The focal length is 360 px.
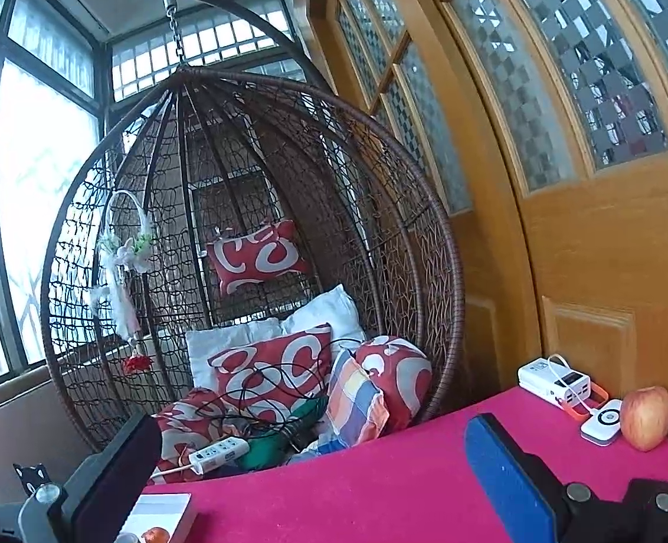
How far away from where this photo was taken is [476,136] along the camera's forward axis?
2.145ft

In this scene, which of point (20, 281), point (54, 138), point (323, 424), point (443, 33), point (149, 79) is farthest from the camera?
point (149, 79)

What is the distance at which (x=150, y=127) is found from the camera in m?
0.84

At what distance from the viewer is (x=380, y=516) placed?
40.5cm

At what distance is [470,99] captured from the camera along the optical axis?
635 mm

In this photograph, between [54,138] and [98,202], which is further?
[54,138]

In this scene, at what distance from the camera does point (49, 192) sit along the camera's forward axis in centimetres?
118.3

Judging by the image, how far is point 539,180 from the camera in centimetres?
57.5

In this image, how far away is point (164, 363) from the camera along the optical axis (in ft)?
3.38

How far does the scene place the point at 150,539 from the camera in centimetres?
37.3

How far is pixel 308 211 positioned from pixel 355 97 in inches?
23.06

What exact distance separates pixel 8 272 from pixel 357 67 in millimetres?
1502

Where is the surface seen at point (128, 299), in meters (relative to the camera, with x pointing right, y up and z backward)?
(-0.509, -0.061, -0.796)

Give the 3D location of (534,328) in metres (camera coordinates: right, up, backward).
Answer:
(0.412, -0.106, -0.654)

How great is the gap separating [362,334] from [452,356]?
0.45 metres

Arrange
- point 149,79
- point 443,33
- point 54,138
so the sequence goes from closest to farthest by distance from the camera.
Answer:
1. point 443,33
2. point 54,138
3. point 149,79

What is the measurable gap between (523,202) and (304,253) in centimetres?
75.1

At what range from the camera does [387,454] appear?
555mm

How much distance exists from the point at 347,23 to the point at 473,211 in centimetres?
97.3

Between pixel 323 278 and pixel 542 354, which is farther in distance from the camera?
pixel 323 278

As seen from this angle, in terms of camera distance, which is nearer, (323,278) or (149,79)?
(323,278)

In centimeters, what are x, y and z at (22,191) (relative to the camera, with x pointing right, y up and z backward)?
(-119.6, 35.3, -100.2)

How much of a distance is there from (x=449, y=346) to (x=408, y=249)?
0.33 m
